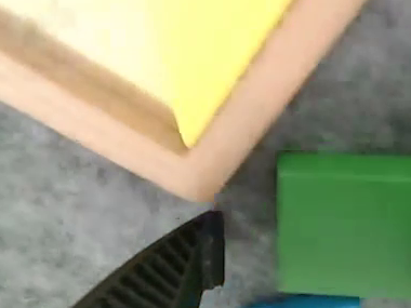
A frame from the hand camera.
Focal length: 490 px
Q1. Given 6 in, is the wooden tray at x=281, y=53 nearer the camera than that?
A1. yes

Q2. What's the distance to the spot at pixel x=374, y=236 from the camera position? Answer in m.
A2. 0.10

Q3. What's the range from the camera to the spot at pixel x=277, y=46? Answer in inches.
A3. 3

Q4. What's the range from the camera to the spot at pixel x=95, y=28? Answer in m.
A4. 0.10

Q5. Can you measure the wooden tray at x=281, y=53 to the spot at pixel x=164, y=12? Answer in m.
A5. 0.02

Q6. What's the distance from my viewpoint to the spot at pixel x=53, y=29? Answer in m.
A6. 0.10

